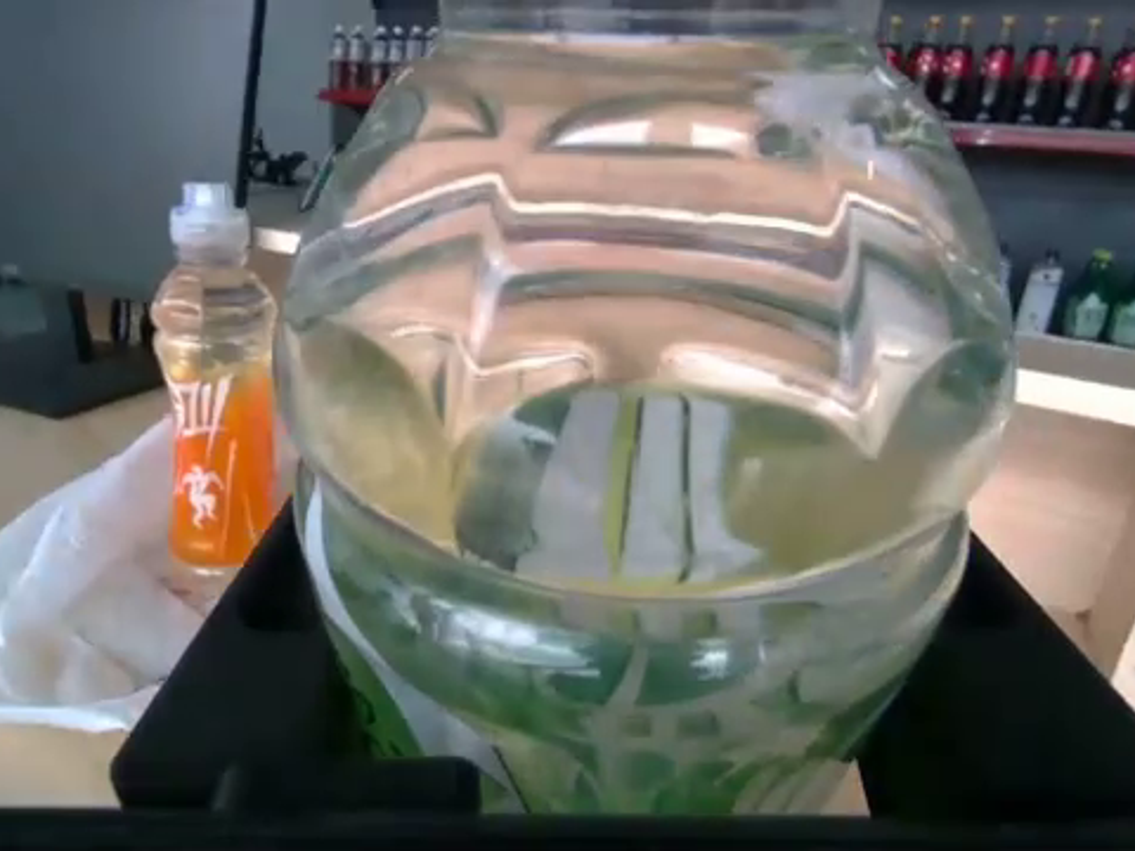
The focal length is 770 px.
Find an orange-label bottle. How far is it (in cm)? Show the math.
Location: (223, 405)
Edges: (177, 467), (276, 466)
Size in the image = √((276 - 177)² + (467 - 466)²) = 99 px
Real size ≈ 5.5 cm
Distance = focal length · real size / size in the image = 770 · 5.5 / 99 = 42.8 cm
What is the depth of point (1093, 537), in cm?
49.5
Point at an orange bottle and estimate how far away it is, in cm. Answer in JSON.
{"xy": [211, 306], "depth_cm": 41.6}
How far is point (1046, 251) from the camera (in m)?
1.803
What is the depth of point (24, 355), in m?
0.847
